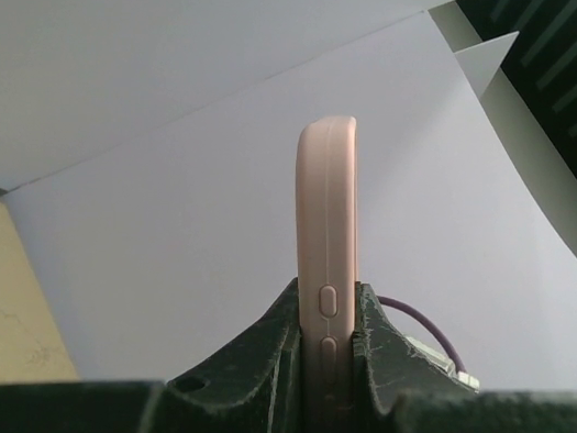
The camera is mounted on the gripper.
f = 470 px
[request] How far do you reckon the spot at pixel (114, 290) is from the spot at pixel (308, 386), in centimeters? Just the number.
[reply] 83.0
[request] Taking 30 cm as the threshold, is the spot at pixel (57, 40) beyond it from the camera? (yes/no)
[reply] Yes
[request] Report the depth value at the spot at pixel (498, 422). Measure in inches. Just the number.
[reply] 1.2
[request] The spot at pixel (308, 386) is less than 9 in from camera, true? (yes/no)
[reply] Yes
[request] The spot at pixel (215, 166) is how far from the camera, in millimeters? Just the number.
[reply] 939
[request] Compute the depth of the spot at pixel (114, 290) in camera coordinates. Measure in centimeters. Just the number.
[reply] 87.4
